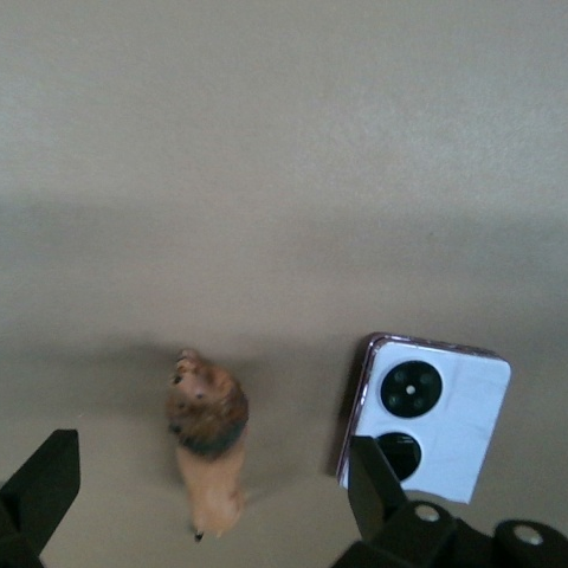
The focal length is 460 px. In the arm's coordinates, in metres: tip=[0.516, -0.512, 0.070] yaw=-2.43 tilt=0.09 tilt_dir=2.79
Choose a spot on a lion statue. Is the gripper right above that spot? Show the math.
Lion statue: pixel (208, 439)
Spot straight below the gripper: (215, 436)
Offset right in the picture ≈ -0.003 m
Offset up in the picture ≈ -0.002 m
Picture right, in the arm's axes = (cos(yaw), sin(yaw)) = (cos(-2.43), sin(-2.43)) = (-0.757, -0.653)
Picture up, in the arm's axes = (-sin(yaw), cos(yaw)) = (0.653, -0.757)
Move = offset right · picture right + offset up · picture up = -0.003 · (-0.757, -0.653) + (-0.002) · (0.653, -0.757) = (0.001, 0.003) m
New position = tip + move = (0.516, -0.512) + (0.001, 0.003) = (0.517, -0.509) m
Length of the move = √(0.001² + 0.003²) = 0.003 m
Lined up (within 0.02 m)? 0.003 < 0.02, so yes
